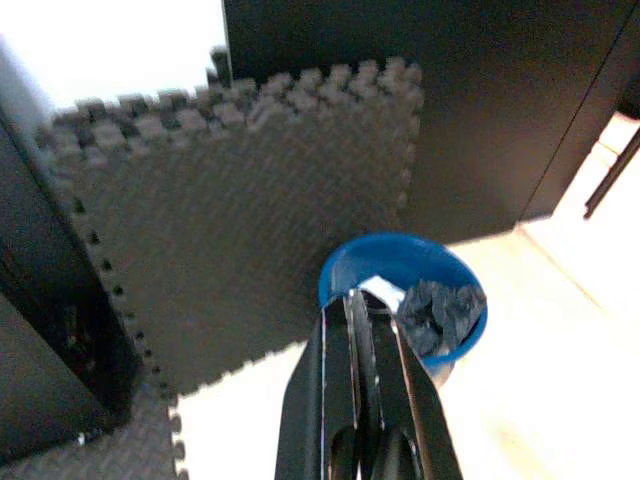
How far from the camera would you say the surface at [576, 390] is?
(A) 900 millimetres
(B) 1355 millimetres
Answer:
A
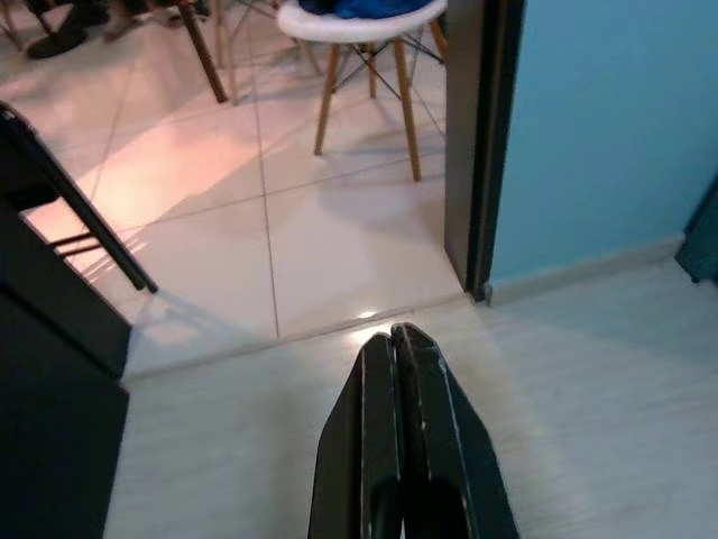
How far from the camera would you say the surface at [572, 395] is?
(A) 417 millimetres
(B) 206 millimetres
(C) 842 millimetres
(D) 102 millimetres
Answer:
C
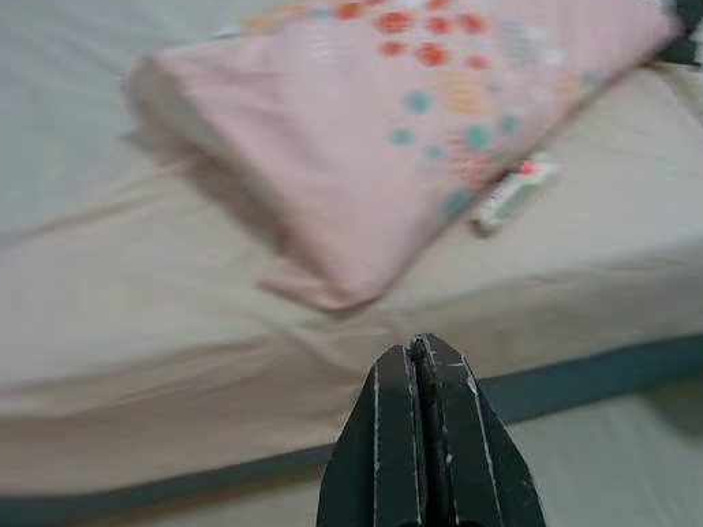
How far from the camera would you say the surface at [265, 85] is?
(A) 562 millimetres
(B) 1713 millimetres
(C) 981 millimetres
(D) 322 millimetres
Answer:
A
